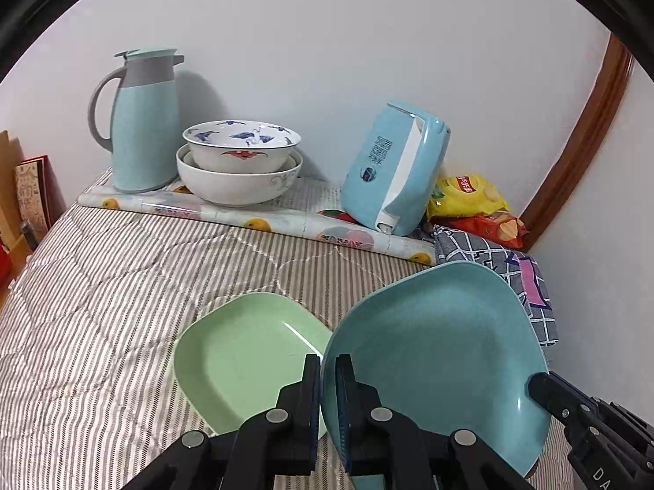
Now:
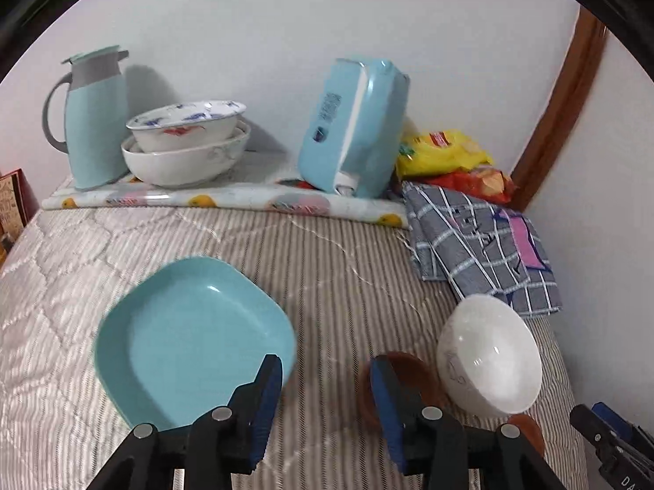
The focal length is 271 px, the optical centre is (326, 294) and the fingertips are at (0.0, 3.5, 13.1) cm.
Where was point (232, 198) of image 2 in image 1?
[286, 225]
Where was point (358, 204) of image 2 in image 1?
[396, 243]
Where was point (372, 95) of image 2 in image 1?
[425, 149]
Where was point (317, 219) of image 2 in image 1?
[360, 252]
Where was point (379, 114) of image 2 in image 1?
[430, 167]
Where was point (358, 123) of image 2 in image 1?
[411, 173]
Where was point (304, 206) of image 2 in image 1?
[351, 240]
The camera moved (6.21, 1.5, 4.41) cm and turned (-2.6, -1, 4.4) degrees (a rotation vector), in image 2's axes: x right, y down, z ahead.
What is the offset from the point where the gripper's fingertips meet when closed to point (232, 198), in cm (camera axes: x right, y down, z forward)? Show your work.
In image 1: (286, 225)
Lens distortion: too large to triangulate
Estimated depth ≈ 30.9 cm
Right of the camera ≈ -11.8 cm
Down from the camera ≈ -11.9 cm
Offset = (right, down, depth) - fingertips = (-11.8, -11.9, 30.9) - (0.0, 3.5, 13.1) = (-11.8, -15.4, 17.8) cm
Between the fingers? no
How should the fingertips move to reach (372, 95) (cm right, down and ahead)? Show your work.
In image 1: (425, 149)
Lens distortion: too large to triangulate
Estimated depth ≈ 22.5 cm
Right of the camera ≈ 4.8 cm
Down from the camera ≈ -20.8 cm
Offset = (right, down, depth) - fingertips = (4.8, -20.8, 22.5) - (0.0, 3.5, 13.1) = (4.8, -24.3, 9.4) cm
Between the fingers? no
